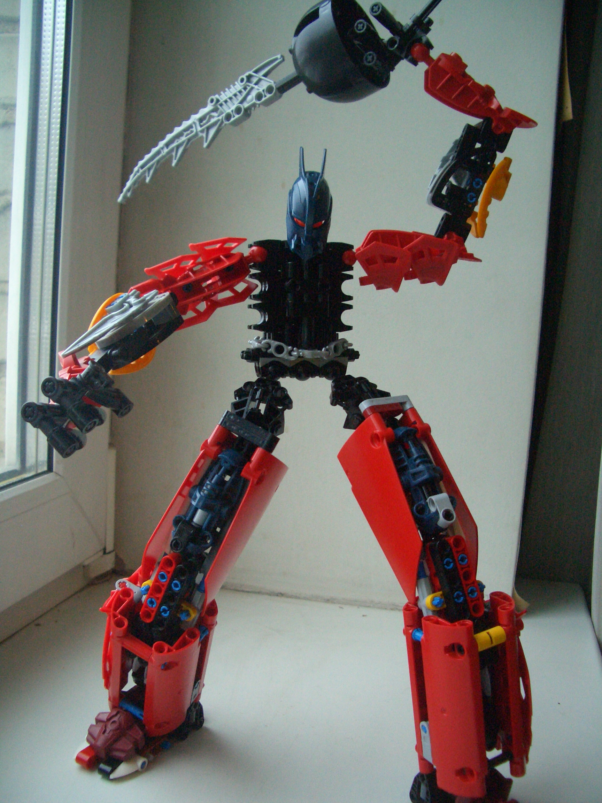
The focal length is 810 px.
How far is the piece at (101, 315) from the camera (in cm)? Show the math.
Endpoints: (101, 303), (136, 371)
Physical size ~ 3.9 cm
Size in the image = sqrt((136 - 101)**2 + (371 - 303)**2) = 76 px
Distance from the camera = focal length * physical size / size in the image = 810 * 3.9 / 76 = 41.6 cm
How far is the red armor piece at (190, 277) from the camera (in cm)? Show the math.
Endpoints: (141, 295), (245, 240)
Physical size ~ 6.4 cm
Size in the image = sqrt((245 - 141)**2 + (295 - 240)**2) = 118 px
Distance from the camera = focal length * physical size / size in the image = 810 * 6.4 / 118 = 43.9 cm
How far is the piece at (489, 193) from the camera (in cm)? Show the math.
Endpoints: (510, 157), (472, 234)
Physical size ~ 4.5 cm
Size in the image = sqrt((510 - 472)**2 + (234 - 157)**2) = 86 px
Distance from the camera = focal length * physical size / size in the image = 810 * 4.5 / 86 = 42.4 cm
